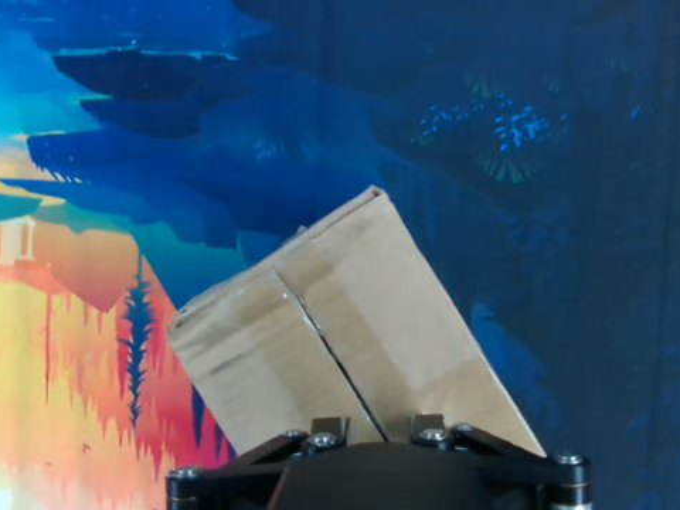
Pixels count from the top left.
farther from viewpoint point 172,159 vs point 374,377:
point 172,159
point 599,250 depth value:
40 cm
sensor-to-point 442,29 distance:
40 cm
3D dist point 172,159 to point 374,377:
24 cm
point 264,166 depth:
41 cm
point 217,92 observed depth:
41 cm
